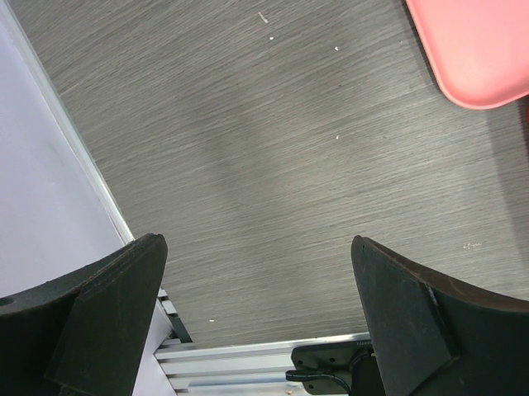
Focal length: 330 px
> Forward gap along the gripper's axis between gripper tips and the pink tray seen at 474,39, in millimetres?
Something like 156 millimetres.
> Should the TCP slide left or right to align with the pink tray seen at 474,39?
I'd say right.
